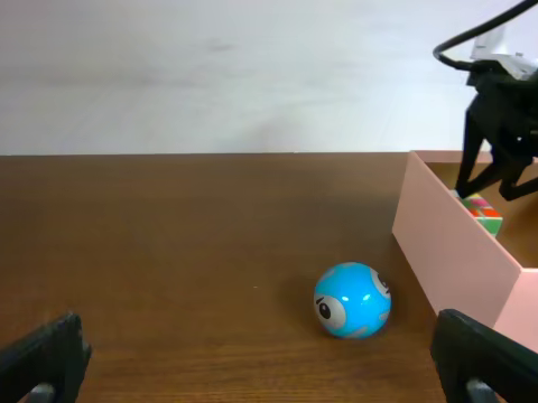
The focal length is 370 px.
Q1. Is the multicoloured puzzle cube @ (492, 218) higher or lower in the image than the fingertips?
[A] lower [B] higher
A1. B

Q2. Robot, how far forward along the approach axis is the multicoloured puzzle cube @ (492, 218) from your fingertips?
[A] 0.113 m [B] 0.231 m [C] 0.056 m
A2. B

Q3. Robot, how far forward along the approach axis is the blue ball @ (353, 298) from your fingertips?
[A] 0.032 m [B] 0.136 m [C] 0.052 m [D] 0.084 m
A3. B

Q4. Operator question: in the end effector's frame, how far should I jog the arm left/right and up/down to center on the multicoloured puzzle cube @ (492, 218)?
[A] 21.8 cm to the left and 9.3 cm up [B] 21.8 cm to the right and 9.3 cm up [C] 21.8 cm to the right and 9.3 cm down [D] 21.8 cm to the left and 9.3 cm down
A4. C

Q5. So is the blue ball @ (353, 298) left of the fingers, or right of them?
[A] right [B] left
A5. A

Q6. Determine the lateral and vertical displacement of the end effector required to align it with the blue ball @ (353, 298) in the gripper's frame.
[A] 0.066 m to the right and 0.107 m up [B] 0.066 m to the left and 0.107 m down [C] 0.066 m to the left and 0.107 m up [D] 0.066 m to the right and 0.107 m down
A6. D

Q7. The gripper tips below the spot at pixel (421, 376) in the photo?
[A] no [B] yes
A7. A

